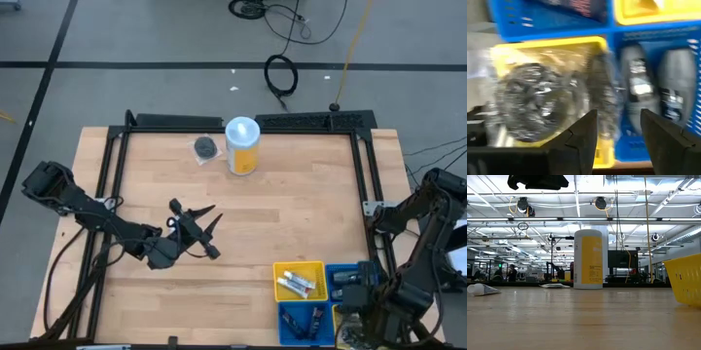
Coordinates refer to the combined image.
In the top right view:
(1) How much space is there between your fingertips and the yellow basket located at 552,43? Use inches.
Solution: 3.8 inches
